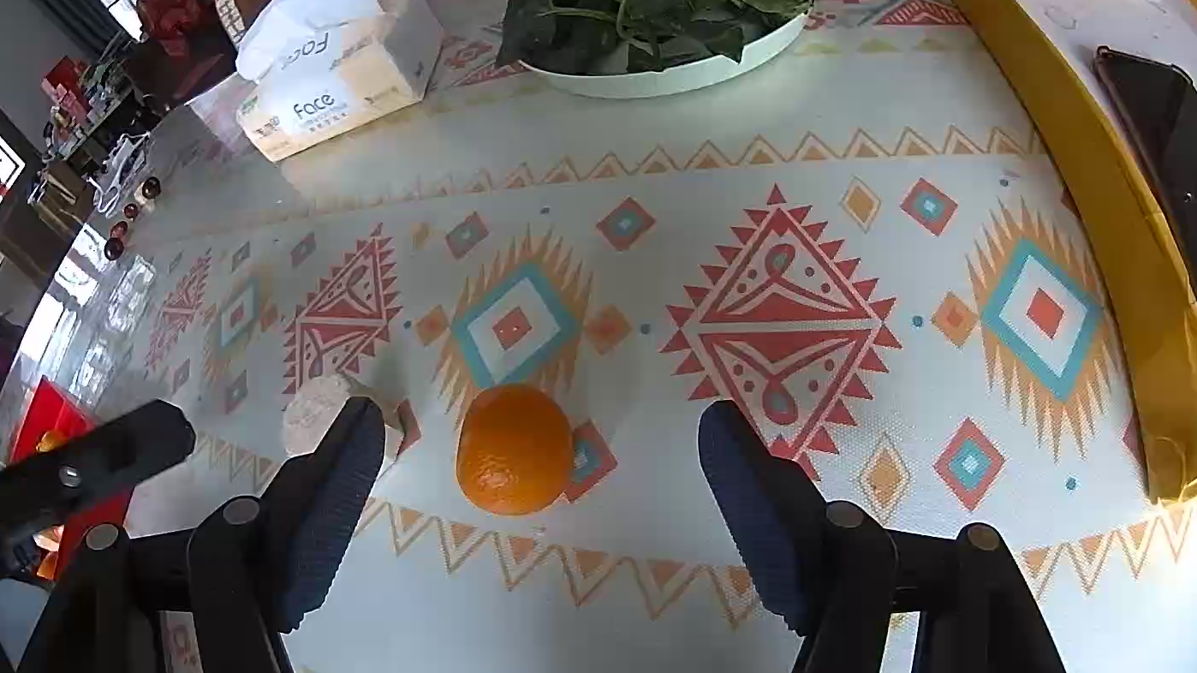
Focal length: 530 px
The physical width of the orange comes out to 3.1 cm.
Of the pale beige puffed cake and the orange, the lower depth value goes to the orange.
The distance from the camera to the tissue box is 29.8 cm.
